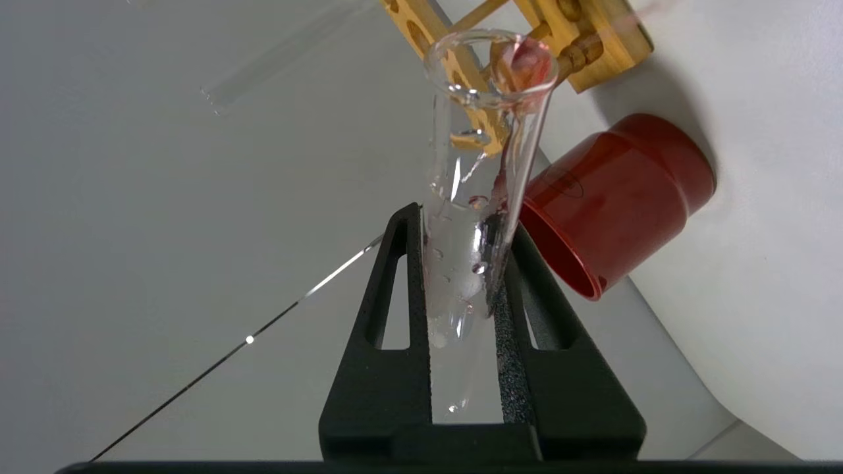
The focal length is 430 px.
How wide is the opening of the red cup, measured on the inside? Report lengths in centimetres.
7.4 cm
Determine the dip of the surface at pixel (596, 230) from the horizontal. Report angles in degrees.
78 deg
